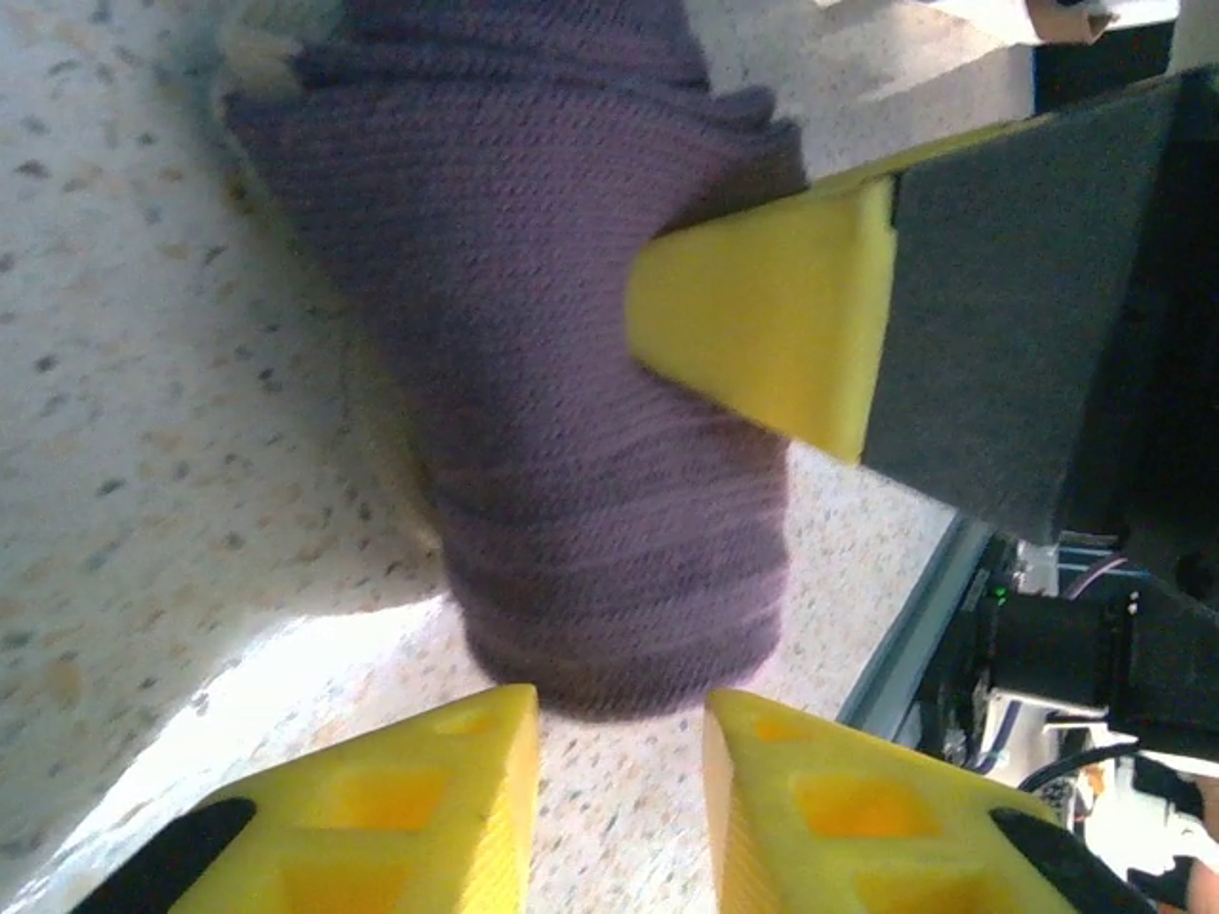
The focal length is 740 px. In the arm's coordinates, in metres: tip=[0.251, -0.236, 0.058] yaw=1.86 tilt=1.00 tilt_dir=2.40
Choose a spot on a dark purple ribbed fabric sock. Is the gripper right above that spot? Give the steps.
Dark purple ribbed fabric sock: at (480, 160)
Spot straight below the gripper: (388, 657)
Gap right in the picture ≈ -0.015 m, after correcting for the viewing angle (in raw pixels, the point is right of the landing spot)
Gap up in the picture ≈ 0.068 m
Picture right, in the arm's axes = (cos(yaw), sin(yaw)) = (cos(1.86), sin(1.86)) = (-0.285, 0.958)
Picture up, in the arm's axes = (-sin(yaw), cos(yaw)) = (-0.958, -0.285)
Move = gap right × picture right + gap up × picture up = -0.015 × (-0.285, 0.958) + 0.068 × (-0.958, -0.285) = (-0.061, -0.034) m
Target = tip + move = (0.251, -0.236) + (-0.061, -0.034) = (0.190, -0.270) m
Length of the move = √((-0.061)² + (-0.034)²) = 0.070 m
Lined up (within 0.02 m)? 0.070 ≥ 0.02, so no
